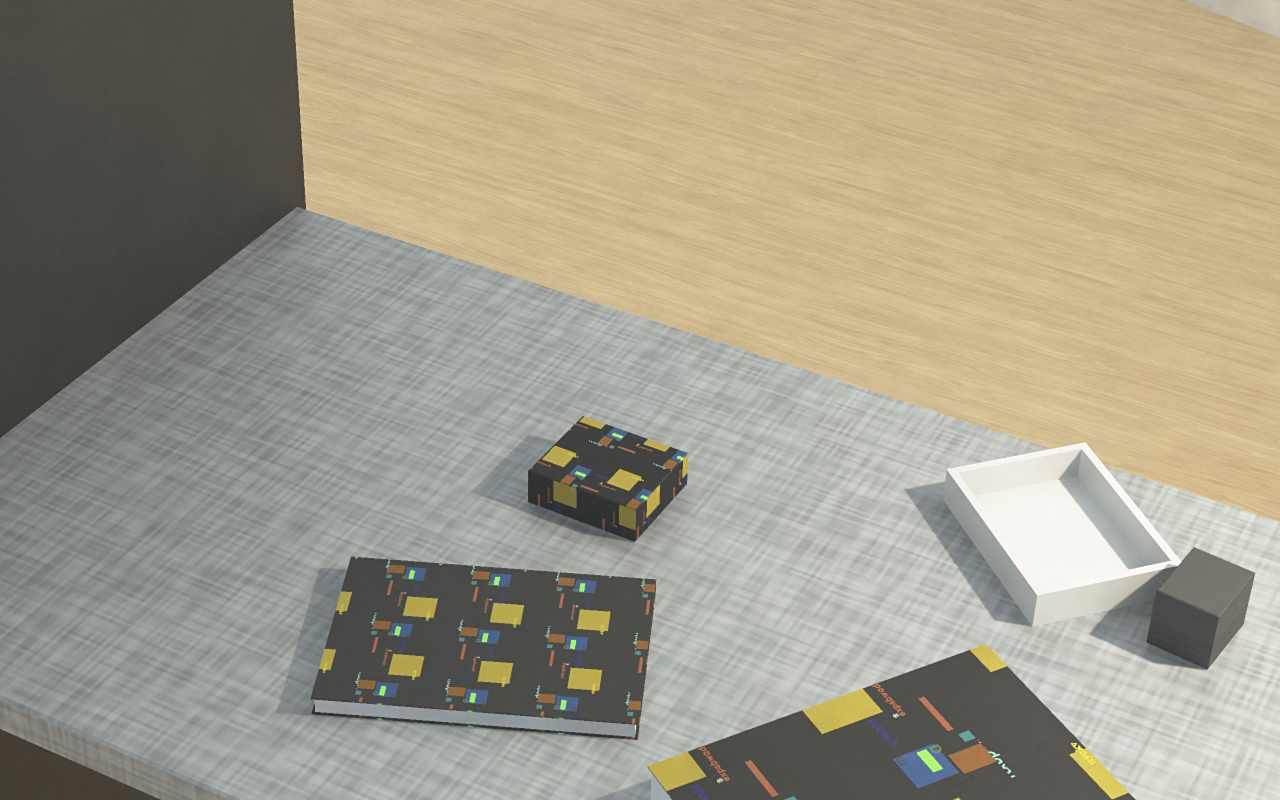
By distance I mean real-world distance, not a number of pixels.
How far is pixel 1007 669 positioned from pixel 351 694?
1.316ft

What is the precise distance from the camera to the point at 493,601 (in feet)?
5.096

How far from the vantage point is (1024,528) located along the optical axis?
1.646m

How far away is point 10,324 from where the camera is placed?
1.674 meters

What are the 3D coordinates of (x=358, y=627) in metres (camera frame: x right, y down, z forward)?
(-0.177, 0.143, 1.530)

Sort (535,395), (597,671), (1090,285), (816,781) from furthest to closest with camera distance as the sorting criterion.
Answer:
(1090,285), (535,395), (597,671), (816,781)

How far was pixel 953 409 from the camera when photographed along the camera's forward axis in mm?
3253

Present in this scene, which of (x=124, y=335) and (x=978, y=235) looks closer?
(x=124, y=335)

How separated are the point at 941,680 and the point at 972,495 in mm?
196

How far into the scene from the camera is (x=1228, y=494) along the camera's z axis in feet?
10.227

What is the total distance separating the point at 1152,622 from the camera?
1.546m

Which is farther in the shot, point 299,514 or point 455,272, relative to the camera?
point 455,272

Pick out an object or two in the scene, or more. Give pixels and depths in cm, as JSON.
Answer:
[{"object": "block", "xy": [1200, 607], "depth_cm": 151.9}, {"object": "box", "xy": [608, 478], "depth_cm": 163.7}]

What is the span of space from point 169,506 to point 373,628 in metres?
0.203

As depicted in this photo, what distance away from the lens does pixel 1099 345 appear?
338.6cm

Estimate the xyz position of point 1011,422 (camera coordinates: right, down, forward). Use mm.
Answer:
(494, 30, 3232)

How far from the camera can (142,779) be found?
1459 mm

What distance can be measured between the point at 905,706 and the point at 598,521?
0.277 metres
